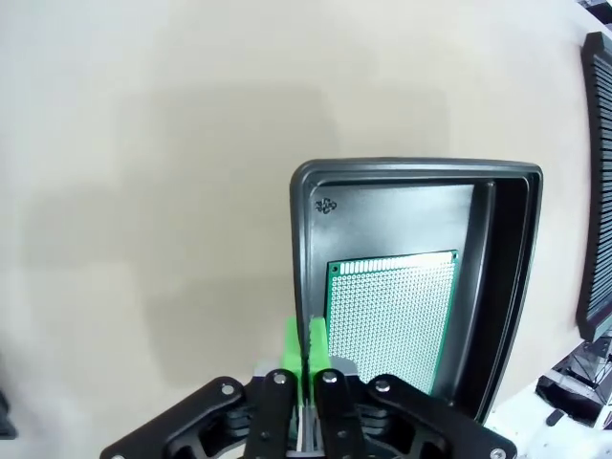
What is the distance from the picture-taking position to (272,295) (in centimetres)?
23.6

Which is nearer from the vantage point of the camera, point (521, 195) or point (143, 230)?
point (521, 195)

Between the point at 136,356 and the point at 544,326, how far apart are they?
19.27 inches

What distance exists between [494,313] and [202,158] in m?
0.200

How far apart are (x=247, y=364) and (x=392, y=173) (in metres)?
0.181

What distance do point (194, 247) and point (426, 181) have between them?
0.473 feet

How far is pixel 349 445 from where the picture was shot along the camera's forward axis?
0.083m

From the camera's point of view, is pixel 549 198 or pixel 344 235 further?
pixel 549 198

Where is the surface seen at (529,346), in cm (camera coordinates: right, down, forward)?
(30.4, 15.4, 38.2)

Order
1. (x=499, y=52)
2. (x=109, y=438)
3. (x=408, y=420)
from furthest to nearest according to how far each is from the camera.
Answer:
(x=499, y=52), (x=109, y=438), (x=408, y=420)

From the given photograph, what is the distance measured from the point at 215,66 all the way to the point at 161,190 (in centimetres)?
8.5

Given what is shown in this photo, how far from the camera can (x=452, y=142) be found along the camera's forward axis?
26.9 centimetres

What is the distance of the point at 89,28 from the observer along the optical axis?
0.159 meters

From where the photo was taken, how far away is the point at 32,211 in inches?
6.62

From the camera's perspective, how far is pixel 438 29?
0.246 metres

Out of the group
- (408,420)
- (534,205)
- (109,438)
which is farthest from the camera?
(109,438)

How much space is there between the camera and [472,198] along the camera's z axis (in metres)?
0.172

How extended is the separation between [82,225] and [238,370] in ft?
0.490

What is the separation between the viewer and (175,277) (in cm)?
21.0

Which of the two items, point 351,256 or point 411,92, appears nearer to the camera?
point 351,256

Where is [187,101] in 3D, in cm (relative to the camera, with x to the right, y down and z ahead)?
(-7.3, -8.1, 19.3)

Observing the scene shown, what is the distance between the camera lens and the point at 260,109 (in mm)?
210

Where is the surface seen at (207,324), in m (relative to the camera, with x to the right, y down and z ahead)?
(-0.068, 0.062, 0.223)
